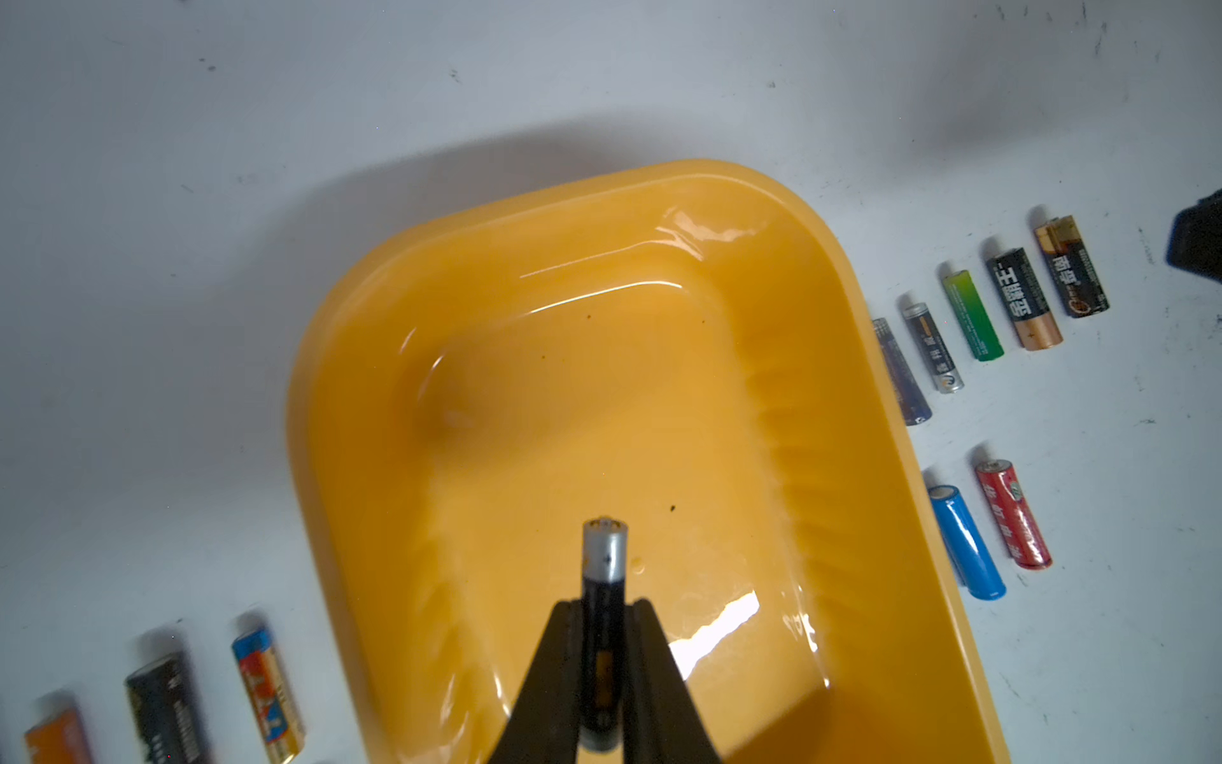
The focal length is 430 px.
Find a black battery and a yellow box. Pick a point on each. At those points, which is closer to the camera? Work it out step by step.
Black battery: at (603, 568), depth ≈ 8.8 cm
Yellow box: at (694, 170), depth ≈ 12.5 cm
Depths: 8.8 < 12.5
Closer: black battery
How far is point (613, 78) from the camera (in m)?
0.197
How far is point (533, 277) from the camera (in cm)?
16.5
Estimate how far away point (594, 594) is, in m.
0.087
